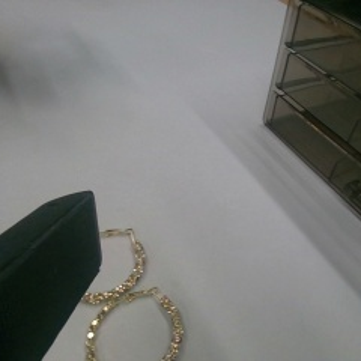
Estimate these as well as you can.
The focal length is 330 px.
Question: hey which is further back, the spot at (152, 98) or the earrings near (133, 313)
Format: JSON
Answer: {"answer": "spot at (152, 98)"}

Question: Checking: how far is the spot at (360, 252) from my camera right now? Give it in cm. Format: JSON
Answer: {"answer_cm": 18.8}

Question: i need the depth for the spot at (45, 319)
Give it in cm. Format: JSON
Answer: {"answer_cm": 6.8}

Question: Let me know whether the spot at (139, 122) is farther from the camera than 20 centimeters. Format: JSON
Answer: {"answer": true}

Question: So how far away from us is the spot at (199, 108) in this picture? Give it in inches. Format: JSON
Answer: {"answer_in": 11.6}

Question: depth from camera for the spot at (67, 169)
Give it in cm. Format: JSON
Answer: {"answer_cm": 23.6}

